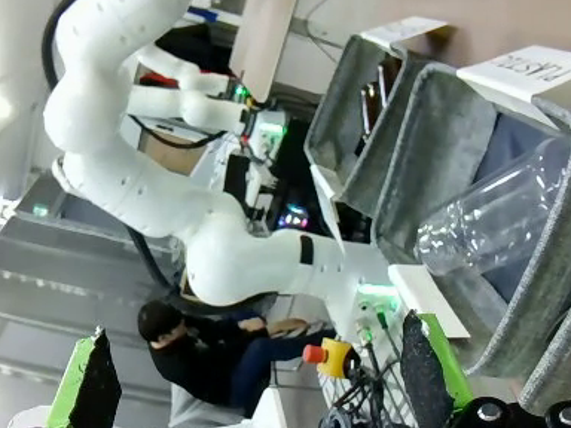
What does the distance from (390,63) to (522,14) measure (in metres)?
0.27

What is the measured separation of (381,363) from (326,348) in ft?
0.55

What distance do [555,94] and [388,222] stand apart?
11.30 inches

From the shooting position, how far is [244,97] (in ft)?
7.03

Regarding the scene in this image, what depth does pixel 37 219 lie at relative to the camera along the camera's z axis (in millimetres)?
4874

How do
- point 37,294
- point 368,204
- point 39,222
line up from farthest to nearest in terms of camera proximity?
point 39,222 → point 37,294 → point 368,204

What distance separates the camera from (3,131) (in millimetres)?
4287

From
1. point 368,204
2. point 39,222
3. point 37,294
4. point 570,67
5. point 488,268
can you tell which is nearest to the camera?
point 570,67

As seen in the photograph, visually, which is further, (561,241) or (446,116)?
(446,116)

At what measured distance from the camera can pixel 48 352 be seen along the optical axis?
12.082 ft

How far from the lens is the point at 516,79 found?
42.9 centimetres

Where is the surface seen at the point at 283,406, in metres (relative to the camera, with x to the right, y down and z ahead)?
(0.000, 0.434, 1.177)

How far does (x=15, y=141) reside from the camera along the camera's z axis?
465.7 centimetres

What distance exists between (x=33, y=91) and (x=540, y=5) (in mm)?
5162

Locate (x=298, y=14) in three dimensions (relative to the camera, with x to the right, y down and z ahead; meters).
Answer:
(0.060, -0.795, 2.070)

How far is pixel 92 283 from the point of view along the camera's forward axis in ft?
14.79

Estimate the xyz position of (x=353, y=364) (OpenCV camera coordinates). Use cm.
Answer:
(13.7, 29.7, 104.4)

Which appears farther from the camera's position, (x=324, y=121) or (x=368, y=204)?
(x=324, y=121)

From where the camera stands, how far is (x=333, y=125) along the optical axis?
0.94 m

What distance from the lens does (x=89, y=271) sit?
4.64 metres

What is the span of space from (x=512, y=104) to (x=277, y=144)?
1573mm

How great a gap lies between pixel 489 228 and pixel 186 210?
20.55 inches

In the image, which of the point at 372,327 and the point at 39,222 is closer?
the point at 372,327
